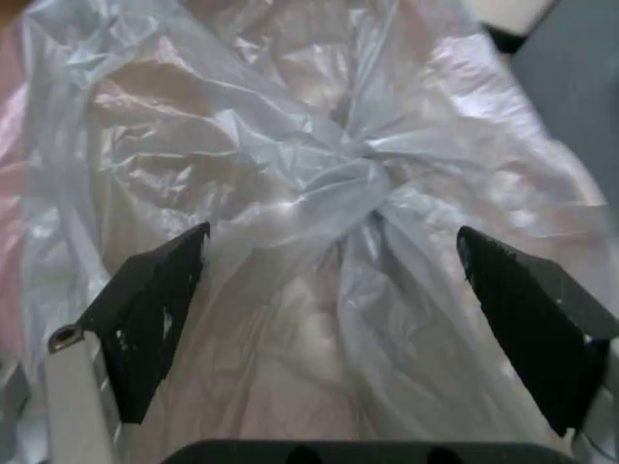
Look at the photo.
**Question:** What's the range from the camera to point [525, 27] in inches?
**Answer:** Approx. 33 in

